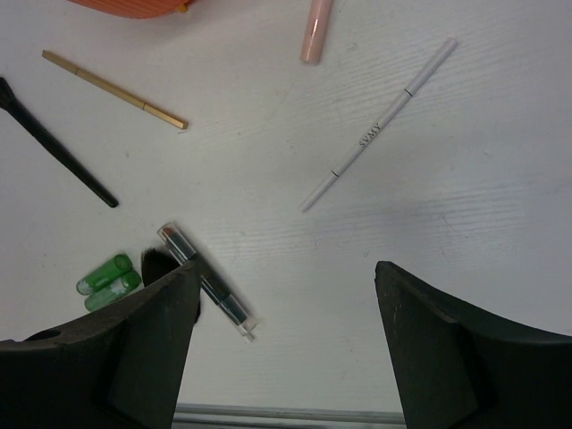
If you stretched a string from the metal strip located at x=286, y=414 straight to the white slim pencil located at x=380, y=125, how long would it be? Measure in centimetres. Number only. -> 27.8
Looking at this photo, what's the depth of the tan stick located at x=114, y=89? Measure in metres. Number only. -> 0.295
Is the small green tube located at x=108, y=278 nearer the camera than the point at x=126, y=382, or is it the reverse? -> point at x=126, y=382
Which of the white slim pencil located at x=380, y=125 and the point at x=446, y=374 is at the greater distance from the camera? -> white slim pencil located at x=380, y=125
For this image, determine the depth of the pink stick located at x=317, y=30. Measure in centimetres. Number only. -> 23.4
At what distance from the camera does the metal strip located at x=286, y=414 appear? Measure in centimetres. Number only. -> 33.7
